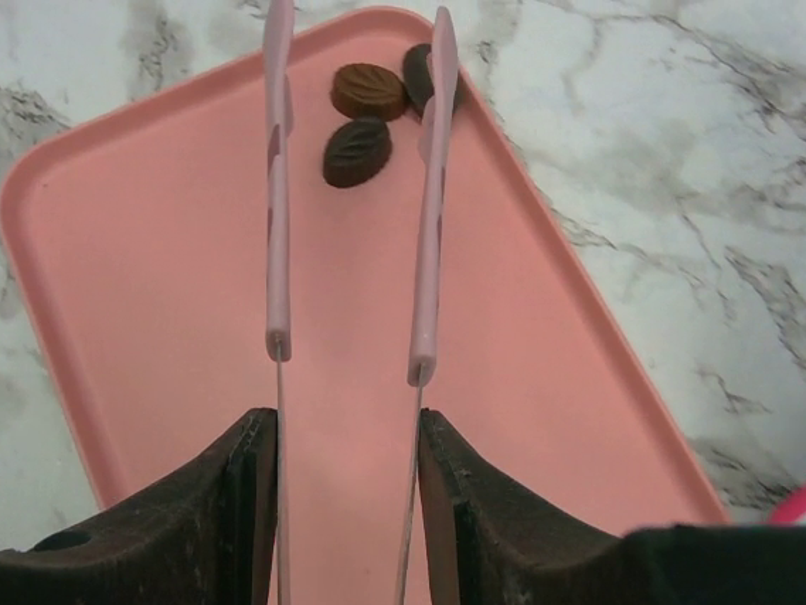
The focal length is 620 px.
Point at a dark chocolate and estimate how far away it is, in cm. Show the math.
Pixel: (356, 148)
Edge pixels: (357, 118), (357, 184)
Apparent size = 184 - 118 = 66 px
True size ~ 3.0 cm
Depth = focal length * true size / apparent size = 620 * 3.0 / 66 = 28.2 cm
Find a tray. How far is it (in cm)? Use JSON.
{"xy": [135, 197], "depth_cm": 28.2}
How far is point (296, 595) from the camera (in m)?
0.242
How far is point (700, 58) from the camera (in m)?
0.300
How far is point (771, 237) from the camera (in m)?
0.278
